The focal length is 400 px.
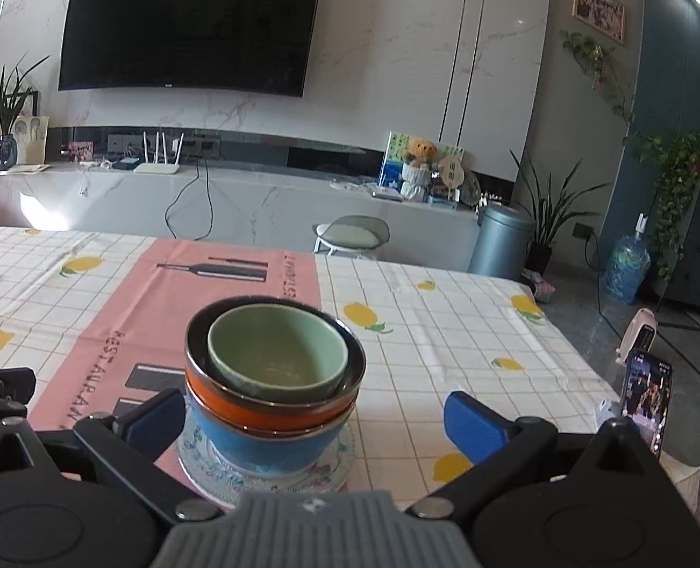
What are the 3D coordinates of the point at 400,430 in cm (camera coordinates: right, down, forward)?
(5.0, 13.9, 36.3)

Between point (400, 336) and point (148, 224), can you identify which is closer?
point (400, 336)

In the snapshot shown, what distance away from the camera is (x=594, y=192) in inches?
80.69

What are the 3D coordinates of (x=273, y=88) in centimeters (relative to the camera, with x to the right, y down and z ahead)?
(-31.1, -83.6, 155.0)

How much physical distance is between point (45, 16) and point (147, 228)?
131.2cm

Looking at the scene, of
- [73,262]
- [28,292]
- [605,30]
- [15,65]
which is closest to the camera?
[28,292]

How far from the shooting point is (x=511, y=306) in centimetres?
68.2

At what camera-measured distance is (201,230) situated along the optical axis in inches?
63.95

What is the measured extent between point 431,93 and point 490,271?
0.868 metres

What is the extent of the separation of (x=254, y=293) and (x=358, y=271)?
20.6cm

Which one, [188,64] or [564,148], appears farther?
[564,148]

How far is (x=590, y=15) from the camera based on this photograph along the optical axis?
1.581 metres

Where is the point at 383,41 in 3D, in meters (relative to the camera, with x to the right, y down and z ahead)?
(0.173, -1.105, 1.592)

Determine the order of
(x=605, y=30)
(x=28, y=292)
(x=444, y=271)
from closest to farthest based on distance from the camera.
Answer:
(x=28, y=292)
(x=444, y=271)
(x=605, y=30)

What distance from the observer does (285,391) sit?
22.8 cm

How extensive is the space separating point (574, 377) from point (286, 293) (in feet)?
1.417

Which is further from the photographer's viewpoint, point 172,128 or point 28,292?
point 172,128

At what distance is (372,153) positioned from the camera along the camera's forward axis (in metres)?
1.856

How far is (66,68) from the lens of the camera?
4.319 feet

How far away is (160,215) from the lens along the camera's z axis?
1568 mm

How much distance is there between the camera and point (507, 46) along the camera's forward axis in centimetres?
165.1

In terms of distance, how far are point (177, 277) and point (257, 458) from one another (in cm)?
38.4

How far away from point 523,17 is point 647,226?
1495mm
